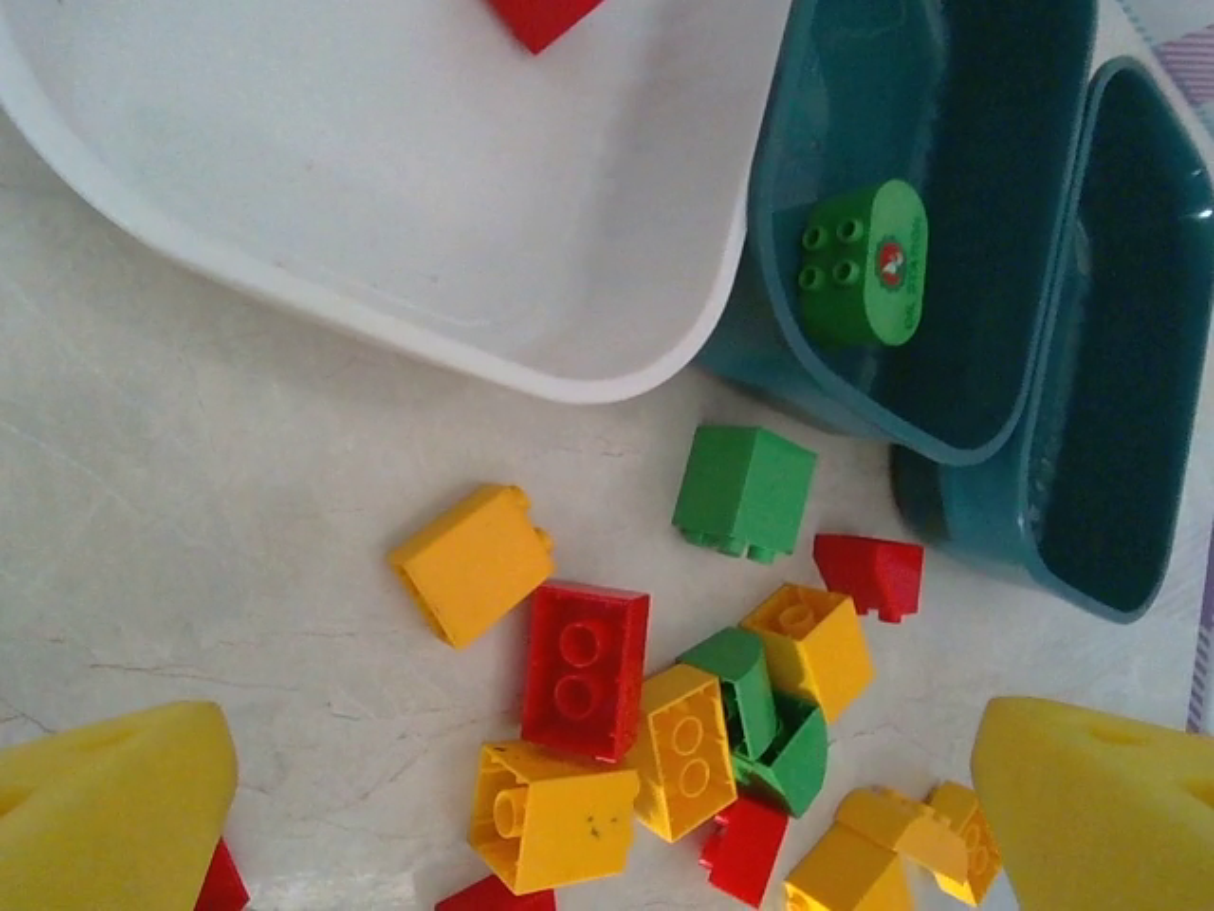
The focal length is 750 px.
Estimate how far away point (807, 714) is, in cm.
27.3
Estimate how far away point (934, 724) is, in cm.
37.4
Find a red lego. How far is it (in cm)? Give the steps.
Location: (588, 627)
Opposite edges: (577, 753), (592, 586)
Size in pixels = √((592 − 577)² + (753 − 586)²) = 168 px
Real size ≈ 4.9 cm
Distance from the camera = focal length × real size / size in pixels = 750 × 4.9 / 168 = 21.9 cm
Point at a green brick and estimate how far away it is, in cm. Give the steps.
Location: (748, 479)
Opposite edges: (729, 552), (760, 429)
Size in pixels = √((760 − 729)² + (552 − 429)²) = 127 px
Real size ≈ 4.3 cm
Distance from the camera = focal length × real size / size in pixels = 750 × 4.3 / 127 = 25.4 cm
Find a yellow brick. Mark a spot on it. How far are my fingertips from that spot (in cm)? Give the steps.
Where the fingertips would meet: at (602, 739), depth ≈ 9.3 cm
Yellow brick: at (478, 558), depth ≈ 21.2 cm
Forward = object depth − fingertip depth = 21.2 − 9.3 = 11.9 cm
Right of the fingertips ≈ -3.4 cm
Down from the fingertips ≈ -0.7 cm
Distance = √(forward² + right² + down²) = √(11.9² + (-3.4)² + (-0.7)²) = 12.4 cm
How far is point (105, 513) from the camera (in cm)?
17.4
